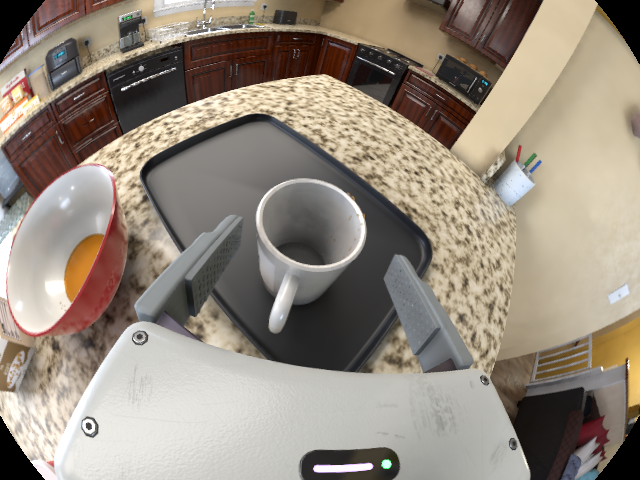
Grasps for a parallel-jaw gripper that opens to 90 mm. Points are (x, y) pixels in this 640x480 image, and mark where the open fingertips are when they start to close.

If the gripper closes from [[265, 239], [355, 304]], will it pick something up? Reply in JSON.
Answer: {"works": false, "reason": "finger_hits_object"}

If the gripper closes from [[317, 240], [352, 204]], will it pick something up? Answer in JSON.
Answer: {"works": true}

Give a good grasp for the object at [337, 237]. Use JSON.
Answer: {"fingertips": [[247, 245], [358, 264]]}

